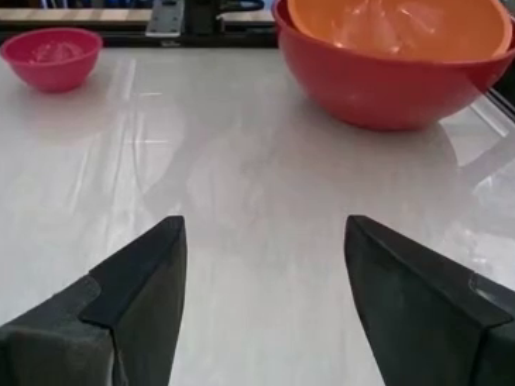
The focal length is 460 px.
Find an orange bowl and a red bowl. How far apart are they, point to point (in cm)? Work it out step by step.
Orange bowl: at (398, 7), depth: about 54.9 cm
Red bowl: at (383, 93), depth: about 41.5 cm
Gap in the image plane: about 14.0 cm
Depth gap = 54.9 - 41.5 = 13.4 cm
Total distance = sqrt(gap in the image plane^2 + depth gap^2) = sqrt(14.0^2 + 13.4^2) = 19.4 cm
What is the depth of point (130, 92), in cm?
55.3
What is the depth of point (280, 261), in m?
0.339
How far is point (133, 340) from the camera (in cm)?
6.7
